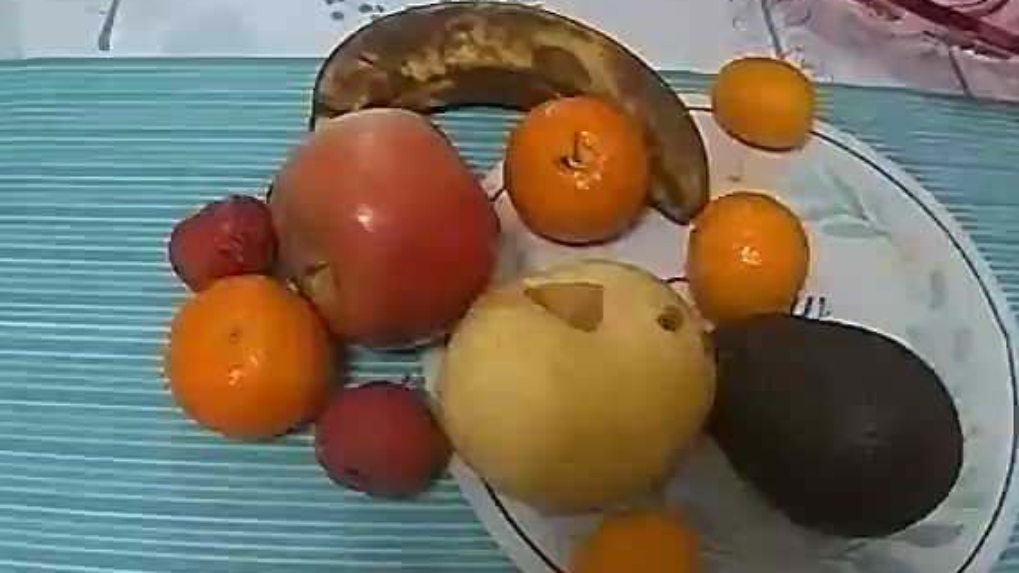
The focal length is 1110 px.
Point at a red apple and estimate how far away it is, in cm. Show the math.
Location: (386, 222)
Edge pixels: (307, 296), (460, 158)
Apparent size = sqrt((460 - 307)^2 + (296 - 158)^2) = 206 px
Real size: about 5.6 cm
Distance from the camera = focal length * real size / apparent size = 1110 * 5.6 / 206 = 30.2 cm
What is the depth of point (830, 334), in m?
0.290
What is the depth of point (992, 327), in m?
0.341
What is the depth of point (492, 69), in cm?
36.2
